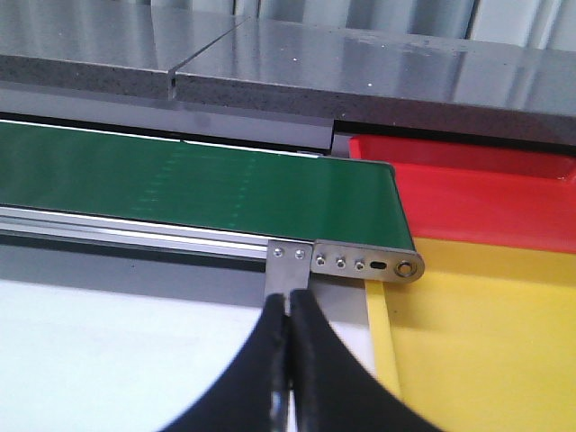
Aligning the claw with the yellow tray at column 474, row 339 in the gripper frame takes 14.0 centimetres to the right and 14.5 centimetres down.
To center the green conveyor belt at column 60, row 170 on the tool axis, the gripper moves 19.7 centimetres to the left and 3.5 centimetres down.
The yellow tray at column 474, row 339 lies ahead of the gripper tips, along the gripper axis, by 18.7 centimetres.
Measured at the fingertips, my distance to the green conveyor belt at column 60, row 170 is 33.5 centimetres.
